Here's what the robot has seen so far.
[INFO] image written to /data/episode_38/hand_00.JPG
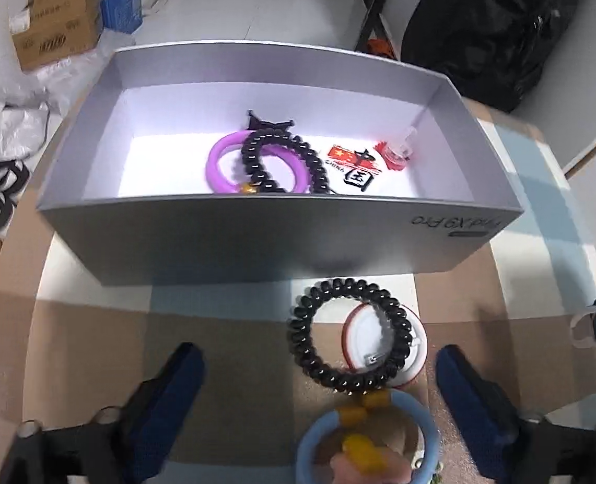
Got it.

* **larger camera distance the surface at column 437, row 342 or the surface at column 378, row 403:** surface at column 437, row 342
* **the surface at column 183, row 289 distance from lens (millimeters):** 135
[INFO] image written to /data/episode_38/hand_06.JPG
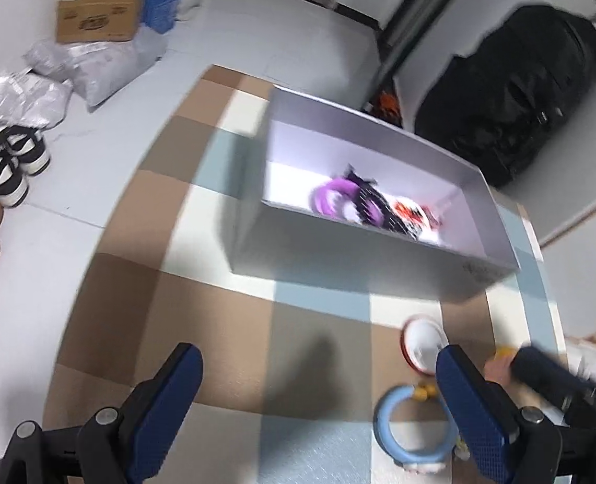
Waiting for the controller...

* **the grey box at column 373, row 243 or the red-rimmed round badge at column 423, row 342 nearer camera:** grey box
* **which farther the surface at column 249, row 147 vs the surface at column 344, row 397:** surface at column 249, row 147
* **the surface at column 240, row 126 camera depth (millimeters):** 240
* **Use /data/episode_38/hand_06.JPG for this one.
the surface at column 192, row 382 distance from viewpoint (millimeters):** 94
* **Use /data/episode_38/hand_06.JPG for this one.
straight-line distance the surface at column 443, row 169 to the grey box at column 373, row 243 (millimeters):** 131
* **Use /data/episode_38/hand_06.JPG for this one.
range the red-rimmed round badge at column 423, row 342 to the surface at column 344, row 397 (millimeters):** 70
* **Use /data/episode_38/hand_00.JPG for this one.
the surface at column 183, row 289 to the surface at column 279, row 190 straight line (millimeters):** 61
